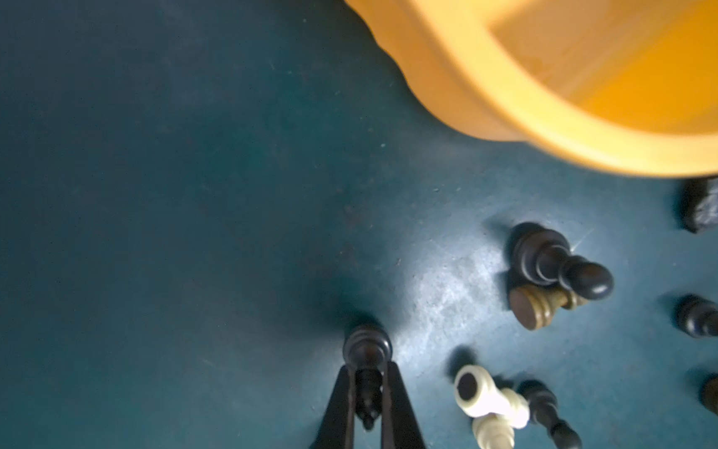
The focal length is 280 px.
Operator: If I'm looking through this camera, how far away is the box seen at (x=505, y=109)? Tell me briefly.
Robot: It's roughly 41 millimeters from the lens.
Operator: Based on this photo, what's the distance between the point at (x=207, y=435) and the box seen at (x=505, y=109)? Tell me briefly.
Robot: It comes to 157 millimeters.
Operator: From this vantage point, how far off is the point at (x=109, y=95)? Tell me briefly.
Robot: The camera is 102 millimeters from the point at (x=109, y=95).
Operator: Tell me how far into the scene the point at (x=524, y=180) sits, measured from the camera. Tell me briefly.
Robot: The point at (x=524, y=180) sits about 106 millimeters away.
